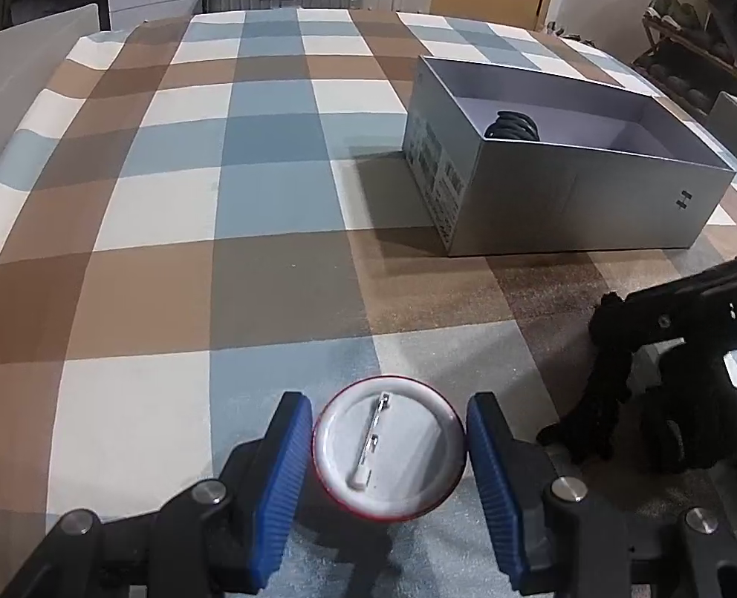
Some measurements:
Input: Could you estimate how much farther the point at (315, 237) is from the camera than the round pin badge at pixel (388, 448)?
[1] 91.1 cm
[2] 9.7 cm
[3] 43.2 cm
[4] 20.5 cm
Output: [2] 9.7 cm
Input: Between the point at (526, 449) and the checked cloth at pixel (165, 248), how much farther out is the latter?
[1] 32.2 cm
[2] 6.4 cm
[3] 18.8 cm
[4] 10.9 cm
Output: [4] 10.9 cm
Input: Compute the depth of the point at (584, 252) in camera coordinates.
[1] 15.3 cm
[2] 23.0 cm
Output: [2] 23.0 cm
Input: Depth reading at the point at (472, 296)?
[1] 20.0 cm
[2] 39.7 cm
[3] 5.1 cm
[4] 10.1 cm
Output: [1] 20.0 cm
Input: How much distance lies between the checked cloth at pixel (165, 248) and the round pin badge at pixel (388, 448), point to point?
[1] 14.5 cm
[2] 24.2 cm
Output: [1] 14.5 cm
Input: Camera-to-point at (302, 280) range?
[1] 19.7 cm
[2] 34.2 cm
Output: [1] 19.7 cm
